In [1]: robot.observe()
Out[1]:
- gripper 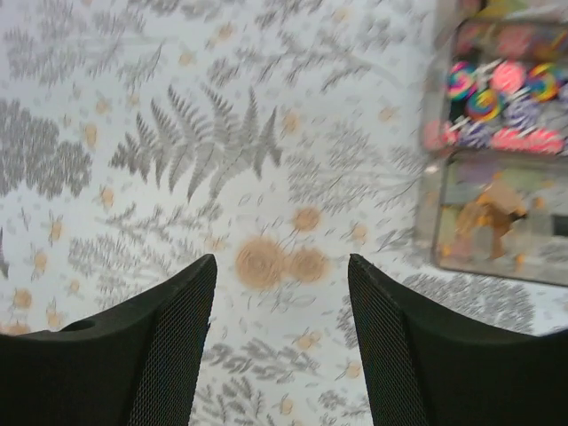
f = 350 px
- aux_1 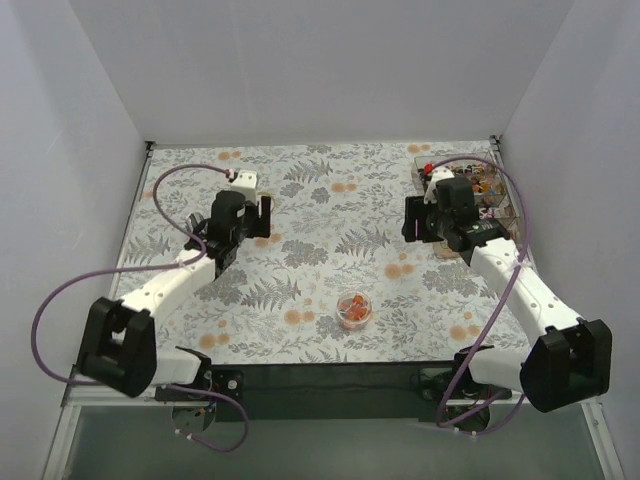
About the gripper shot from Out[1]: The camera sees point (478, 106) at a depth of 266 mm.
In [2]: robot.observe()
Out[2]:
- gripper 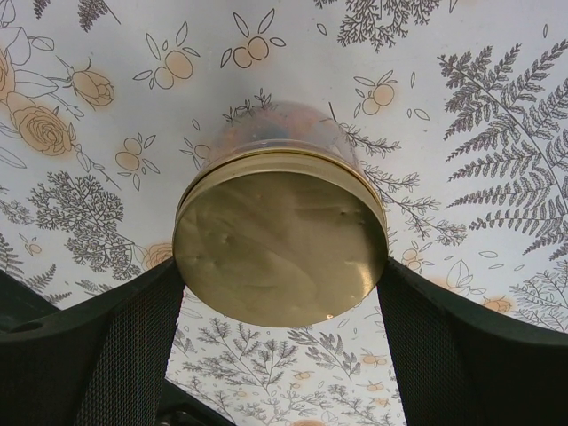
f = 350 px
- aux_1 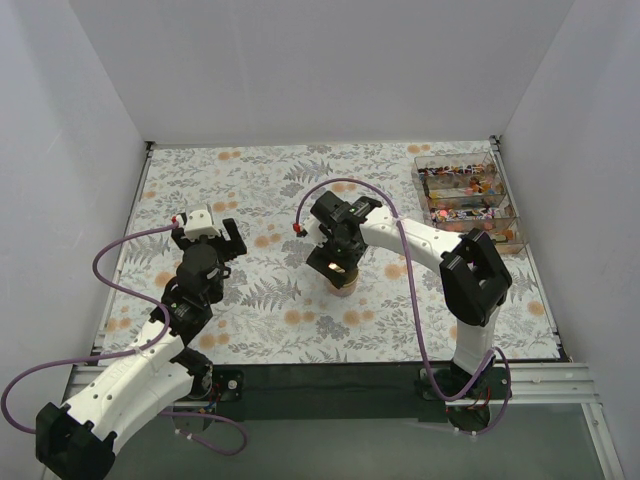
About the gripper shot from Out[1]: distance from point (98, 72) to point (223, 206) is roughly 166 mm
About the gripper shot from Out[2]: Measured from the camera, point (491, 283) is 234 mm away.
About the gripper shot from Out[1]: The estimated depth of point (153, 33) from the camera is 302 mm.
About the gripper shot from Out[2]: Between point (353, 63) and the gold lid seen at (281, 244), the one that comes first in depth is the gold lid seen at (281, 244).
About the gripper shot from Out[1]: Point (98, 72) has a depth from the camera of 310 mm.
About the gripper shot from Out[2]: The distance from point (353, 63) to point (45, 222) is 201 mm.
